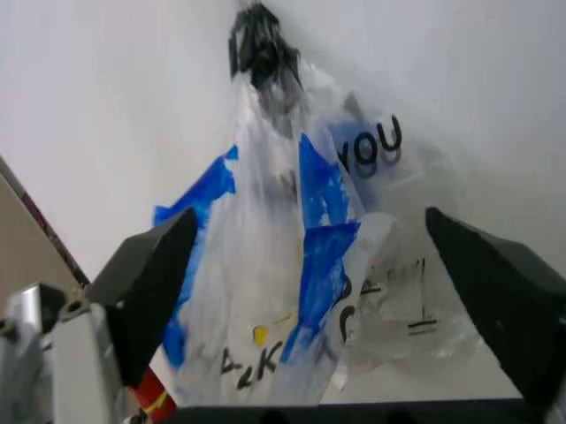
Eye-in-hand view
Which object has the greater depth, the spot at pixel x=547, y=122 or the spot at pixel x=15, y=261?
spot at pixel x=15, y=261

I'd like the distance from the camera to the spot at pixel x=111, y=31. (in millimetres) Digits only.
455

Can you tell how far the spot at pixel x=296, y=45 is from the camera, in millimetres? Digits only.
358

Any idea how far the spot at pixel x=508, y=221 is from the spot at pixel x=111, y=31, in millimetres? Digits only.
600

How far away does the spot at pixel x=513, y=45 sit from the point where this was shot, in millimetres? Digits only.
282

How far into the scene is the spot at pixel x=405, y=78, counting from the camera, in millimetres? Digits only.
328

